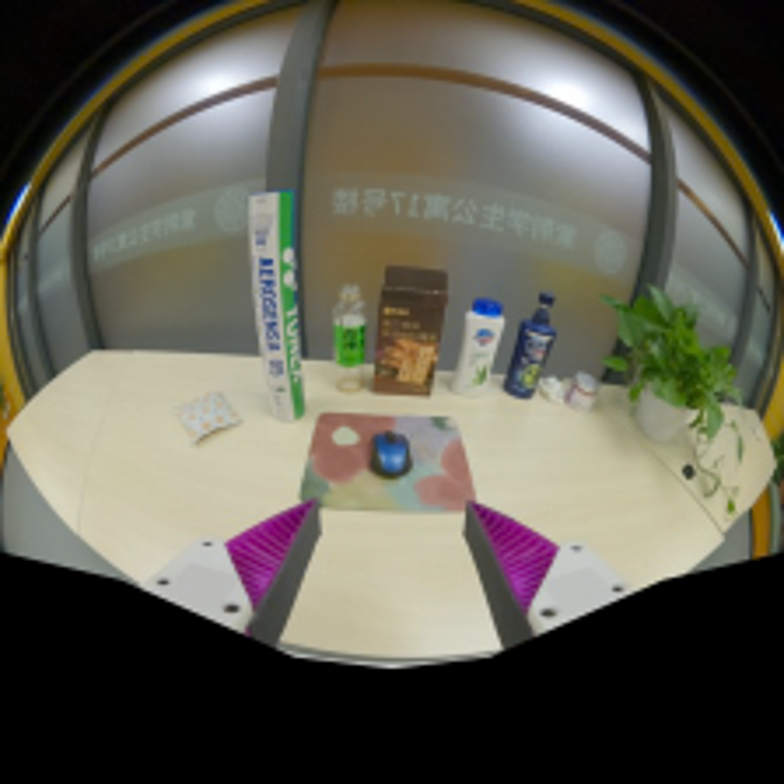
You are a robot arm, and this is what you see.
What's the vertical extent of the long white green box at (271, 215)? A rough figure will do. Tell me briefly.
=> It stands 372 mm high.
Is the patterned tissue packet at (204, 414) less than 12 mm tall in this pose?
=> no
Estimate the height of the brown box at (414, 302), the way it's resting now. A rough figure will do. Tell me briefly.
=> It stands 245 mm high.
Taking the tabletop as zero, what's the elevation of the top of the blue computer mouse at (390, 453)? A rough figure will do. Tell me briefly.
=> Its top is 41 mm up.
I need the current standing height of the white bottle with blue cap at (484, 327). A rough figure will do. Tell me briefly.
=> Its top is 196 mm up.
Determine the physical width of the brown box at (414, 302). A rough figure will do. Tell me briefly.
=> Probably around 107 mm.
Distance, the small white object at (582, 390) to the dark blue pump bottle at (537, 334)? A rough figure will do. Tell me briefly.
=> Somewhere around 182 mm.
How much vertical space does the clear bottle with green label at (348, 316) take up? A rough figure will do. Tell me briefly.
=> Its top is 196 mm up.
